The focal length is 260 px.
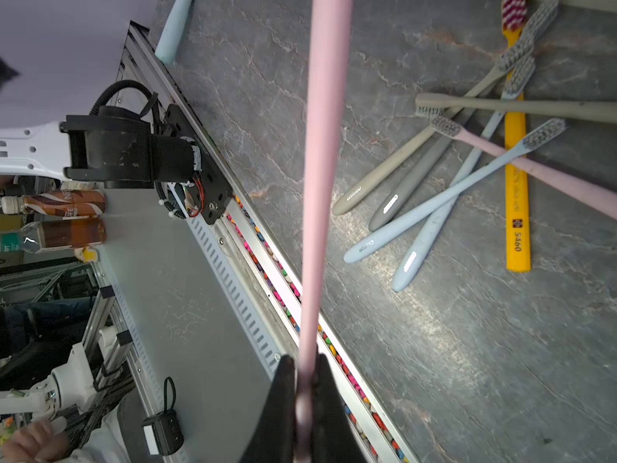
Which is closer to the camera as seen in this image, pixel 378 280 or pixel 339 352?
pixel 378 280

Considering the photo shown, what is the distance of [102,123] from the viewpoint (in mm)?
266

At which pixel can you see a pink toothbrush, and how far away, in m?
(321, 159), 0.060 m

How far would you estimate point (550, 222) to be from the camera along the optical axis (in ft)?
0.61

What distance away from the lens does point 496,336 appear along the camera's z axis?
0.21 m

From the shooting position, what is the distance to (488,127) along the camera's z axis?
7.74 inches

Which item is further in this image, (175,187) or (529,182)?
(175,187)

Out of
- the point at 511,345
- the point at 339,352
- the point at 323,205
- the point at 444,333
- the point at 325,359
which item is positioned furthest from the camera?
the point at 339,352

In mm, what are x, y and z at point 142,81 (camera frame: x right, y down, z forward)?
(-304, -257, 457)

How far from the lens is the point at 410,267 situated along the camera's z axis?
232mm

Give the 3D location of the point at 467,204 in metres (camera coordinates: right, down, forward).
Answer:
(0.125, -0.020, 0.210)

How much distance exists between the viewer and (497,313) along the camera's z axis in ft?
0.68

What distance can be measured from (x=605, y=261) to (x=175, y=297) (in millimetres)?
538

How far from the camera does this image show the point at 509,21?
17.7cm

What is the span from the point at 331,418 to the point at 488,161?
0.681 ft

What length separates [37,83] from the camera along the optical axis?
45.4cm

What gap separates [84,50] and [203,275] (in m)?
0.45

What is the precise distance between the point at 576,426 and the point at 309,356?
0.790 feet
